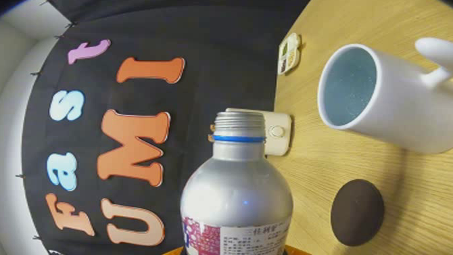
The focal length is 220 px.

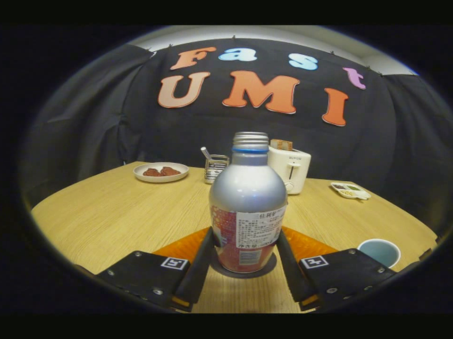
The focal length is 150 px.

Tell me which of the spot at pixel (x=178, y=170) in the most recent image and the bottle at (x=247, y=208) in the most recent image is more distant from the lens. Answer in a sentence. That's the spot at pixel (x=178, y=170) in the most recent image.
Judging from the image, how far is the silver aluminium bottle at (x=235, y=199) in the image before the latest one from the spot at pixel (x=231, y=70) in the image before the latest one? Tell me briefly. Roughly 75.2 cm.
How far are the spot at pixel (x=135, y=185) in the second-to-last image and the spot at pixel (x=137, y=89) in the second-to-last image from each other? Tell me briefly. Around 42.4 cm, point to point.
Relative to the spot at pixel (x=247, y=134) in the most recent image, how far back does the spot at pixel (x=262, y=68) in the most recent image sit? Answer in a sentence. The spot at pixel (x=262, y=68) in the most recent image is farther by 50.4 cm.
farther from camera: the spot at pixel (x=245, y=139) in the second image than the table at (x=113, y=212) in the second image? no
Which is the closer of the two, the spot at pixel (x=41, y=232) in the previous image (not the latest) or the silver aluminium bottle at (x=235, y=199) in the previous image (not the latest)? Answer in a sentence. The silver aluminium bottle at (x=235, y=199) in the previous image (not the latest) is nearer the lens.
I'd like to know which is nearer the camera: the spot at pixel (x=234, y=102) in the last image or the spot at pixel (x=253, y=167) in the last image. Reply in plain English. The spot at pixel (x=253, y=167) in the last image, by the look of it.
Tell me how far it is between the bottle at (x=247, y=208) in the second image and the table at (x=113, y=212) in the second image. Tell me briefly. Around 33.5 cm.
